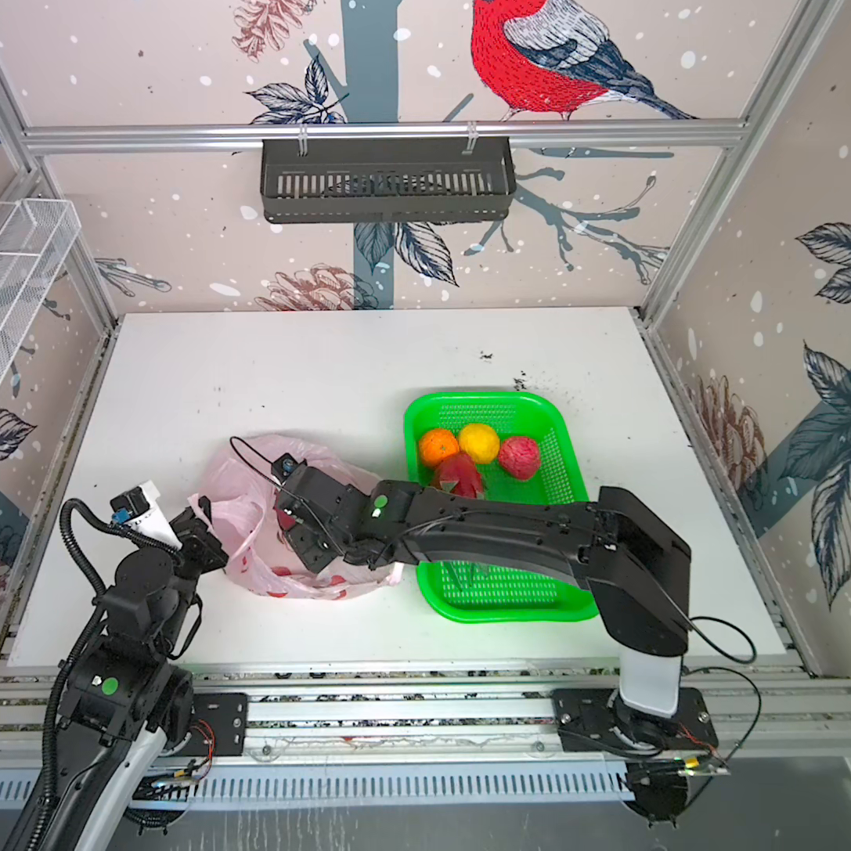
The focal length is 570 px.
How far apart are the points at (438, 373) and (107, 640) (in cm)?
75.5
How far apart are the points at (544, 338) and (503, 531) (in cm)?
79.9
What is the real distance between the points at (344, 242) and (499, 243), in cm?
32.2
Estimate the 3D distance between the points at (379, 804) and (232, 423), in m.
0.61
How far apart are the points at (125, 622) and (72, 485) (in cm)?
50.2
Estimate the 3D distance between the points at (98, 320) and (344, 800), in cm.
101.1
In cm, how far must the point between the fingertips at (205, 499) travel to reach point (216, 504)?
1.7
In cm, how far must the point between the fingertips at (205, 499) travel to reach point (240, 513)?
5.2
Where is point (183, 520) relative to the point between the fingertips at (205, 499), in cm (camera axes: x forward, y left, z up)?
-7.7, 0.8, -0.7
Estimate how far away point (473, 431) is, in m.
0.97
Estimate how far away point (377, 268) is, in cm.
122.4
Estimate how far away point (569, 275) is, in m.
1.23
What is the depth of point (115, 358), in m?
1.19
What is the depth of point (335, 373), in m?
1.15
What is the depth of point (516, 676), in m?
0.81
